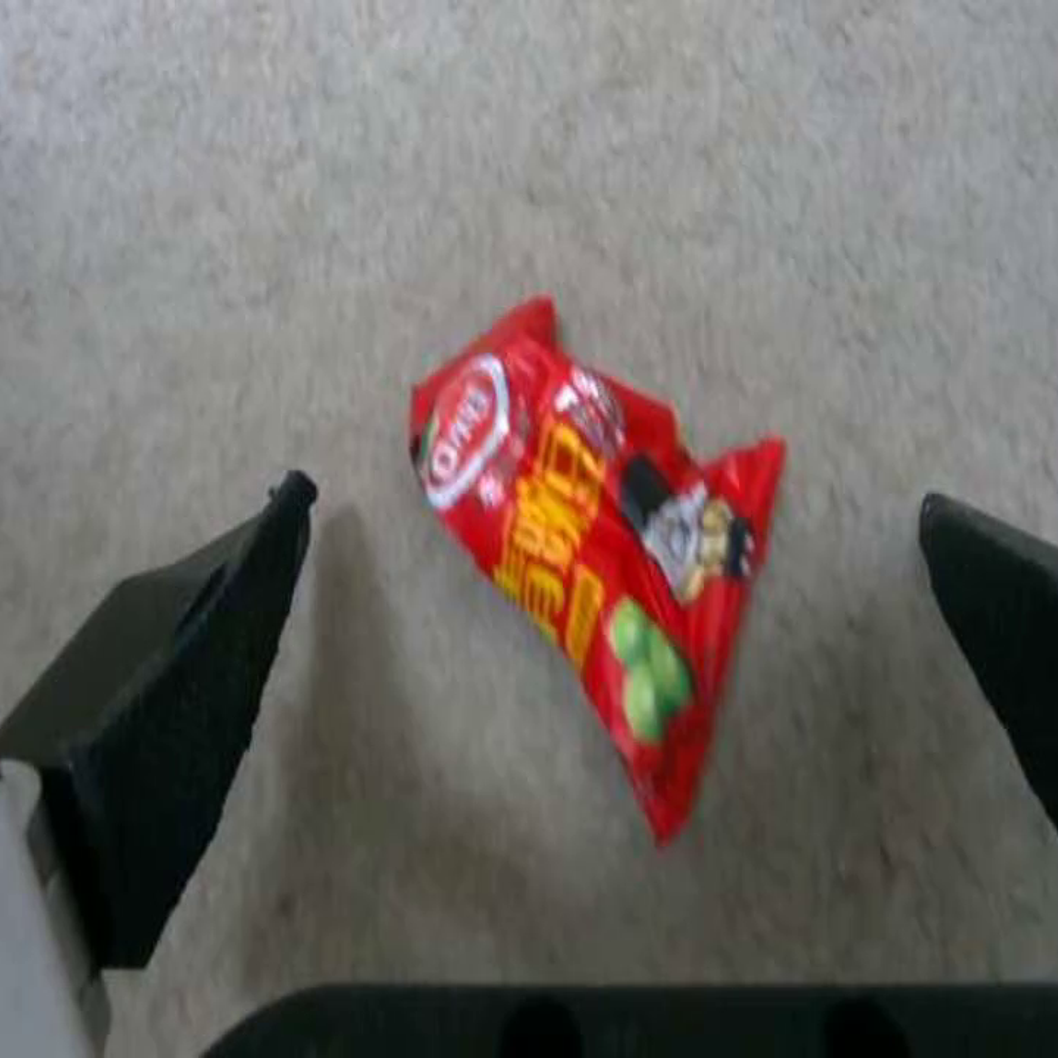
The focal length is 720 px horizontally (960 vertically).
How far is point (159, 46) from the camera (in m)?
0.15
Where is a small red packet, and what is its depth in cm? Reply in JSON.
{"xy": [601, 589], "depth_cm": 11.1}
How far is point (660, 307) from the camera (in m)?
0.14
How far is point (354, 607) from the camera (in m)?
0.13
